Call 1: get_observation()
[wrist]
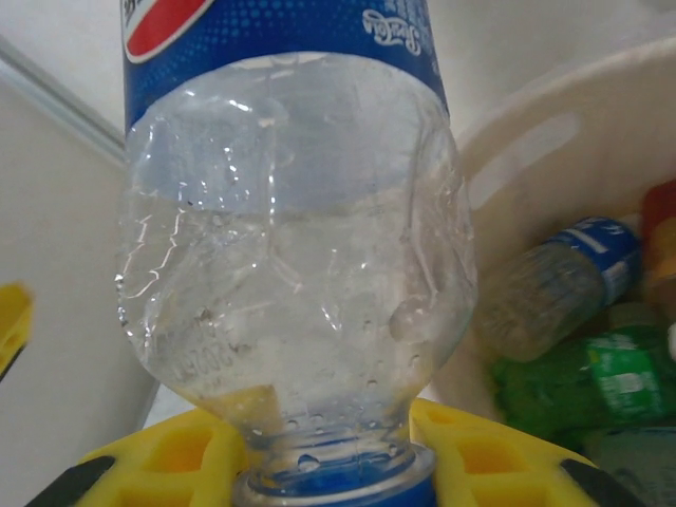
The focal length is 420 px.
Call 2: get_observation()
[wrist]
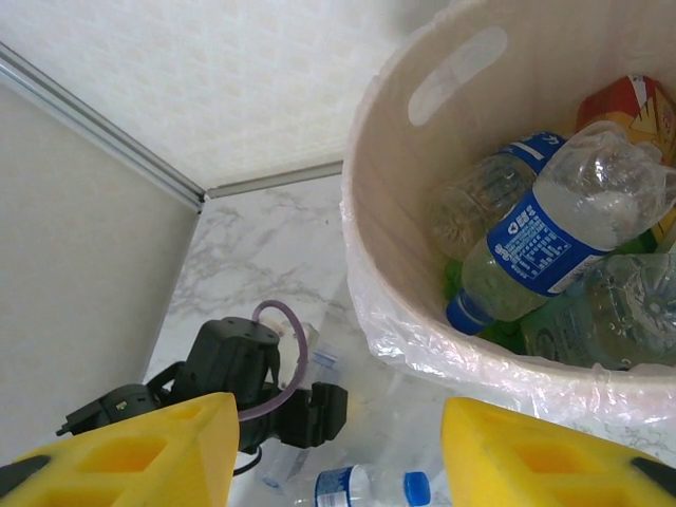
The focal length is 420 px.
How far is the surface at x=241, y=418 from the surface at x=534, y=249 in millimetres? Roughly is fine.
Approx. 269 millimetres
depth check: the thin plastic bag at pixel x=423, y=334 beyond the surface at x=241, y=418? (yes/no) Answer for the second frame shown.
No
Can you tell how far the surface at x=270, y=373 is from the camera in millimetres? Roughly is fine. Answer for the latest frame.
Approx. 377 millimetres
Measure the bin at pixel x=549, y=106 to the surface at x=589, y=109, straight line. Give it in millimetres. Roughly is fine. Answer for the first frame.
Approx. 28 millimetres
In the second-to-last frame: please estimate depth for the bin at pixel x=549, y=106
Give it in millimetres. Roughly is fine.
Approx. 253 millimetres
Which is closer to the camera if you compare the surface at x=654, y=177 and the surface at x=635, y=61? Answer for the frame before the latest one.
The surface at x=635, y=61
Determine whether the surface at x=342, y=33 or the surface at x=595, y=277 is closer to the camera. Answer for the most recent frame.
The surface at x=595, y=277
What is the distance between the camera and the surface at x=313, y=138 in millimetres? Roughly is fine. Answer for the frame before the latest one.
Approx. 73 millimetres
